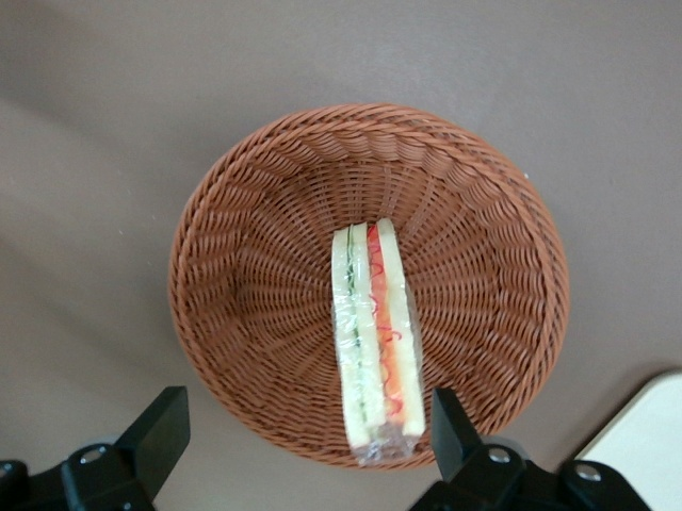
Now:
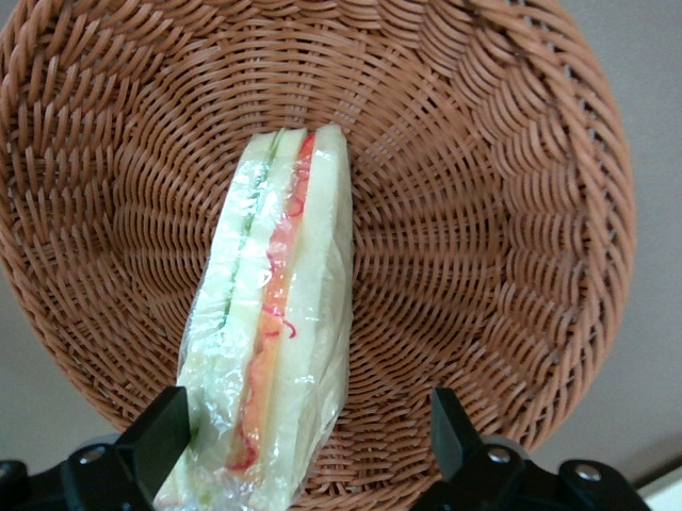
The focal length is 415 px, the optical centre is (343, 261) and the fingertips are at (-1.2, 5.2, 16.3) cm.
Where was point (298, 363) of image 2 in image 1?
[408, 351]
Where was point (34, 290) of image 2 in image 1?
[202, 353]
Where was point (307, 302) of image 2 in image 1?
[402, 318]
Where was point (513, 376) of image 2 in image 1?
[518, 347]
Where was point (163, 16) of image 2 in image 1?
[269, 174]
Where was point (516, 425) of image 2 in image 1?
[526, 377]
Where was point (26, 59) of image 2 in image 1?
[201, 216]
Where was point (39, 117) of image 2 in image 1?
[202, 246]
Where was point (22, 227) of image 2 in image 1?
[192, 313]
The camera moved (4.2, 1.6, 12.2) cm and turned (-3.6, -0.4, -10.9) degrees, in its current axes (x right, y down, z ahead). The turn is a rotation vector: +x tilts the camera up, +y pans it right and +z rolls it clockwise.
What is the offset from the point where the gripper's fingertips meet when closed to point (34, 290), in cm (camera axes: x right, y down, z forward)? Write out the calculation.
Match in image 1: (202, 353)
Lens distortion: small
Corrected for the turn = (202, 353) rotated by (3.6, 0.4, 10.9) degrees = (194, 298)
Disparity in x = 194 - 34 = 160 px
Pixels from centre = 194 - 343 = -149 px
Depth = (focal length * move right - pixels from centre * move ahead) / disparity = (415 * 4.2 - (-149) * 12.2) / 160 = (1743 - (-1817.8)) / 160 = 3560.8 / 160 = 22.3 cm
Right of the camera ~ -16.8 cm
Down from the camera ~ 1.6 cm
Offset = (right, down, depth) - fingertips = (-16.8, 1.6, 22.3) - (-1.2, 5.2, 16.3) = (-15.6, -3.6, 6.0) cm
Between the fingers? no
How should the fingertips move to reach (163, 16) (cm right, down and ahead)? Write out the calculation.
Match in image 1: (269, 174)
Lens distortion: small
Corrected for the turn = (269, 174) rotated by (3.6, 0.4, 10.9) degrees = (291, 134)
Disparity in x = 291 - 163 = 128 px
Pixels from centre = 291 - 343 = -52 px
Depth = (focal length * move right - pixels from centre * move ahead) / disparity = (415 * 4.2 - (-52) * 12.2) / 128 = (1743 - (-634.4)) / 128 = 2377.4 / 128 = 18.6 cm
Right of the camera = (x - centre x) * depth / focal length = (163 - 343) * 18.6 / 415 = -8.1 cm
Down from the camera = (y - centre y) * depth / focal length = (16 - 261) * 18.6 / 415 = -11.0 cm
Offset = (right, down, depth) - fingertips = (-8.1, -11.0, 18.6) - (-1.2, 5.2, 16.3) = (-6.9, -16.2, 2.3) cm
Between the fingers? no
